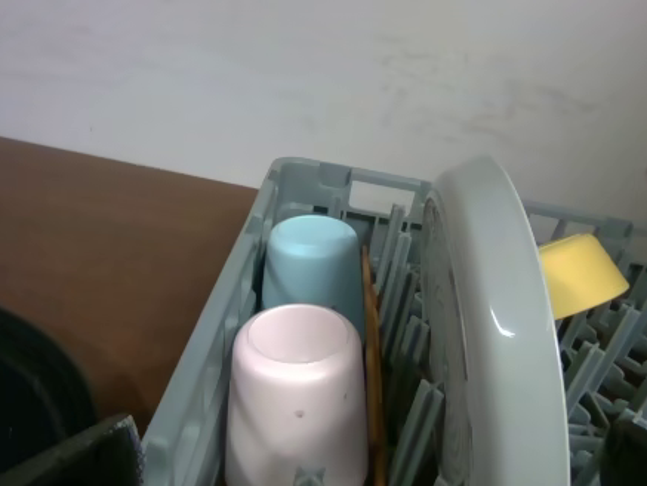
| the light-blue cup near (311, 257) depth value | 29 centimetres |
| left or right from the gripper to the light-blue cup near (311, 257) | left |
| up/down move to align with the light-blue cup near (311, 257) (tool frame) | down by 4 centimetres |
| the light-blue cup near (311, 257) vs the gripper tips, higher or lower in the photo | higher |
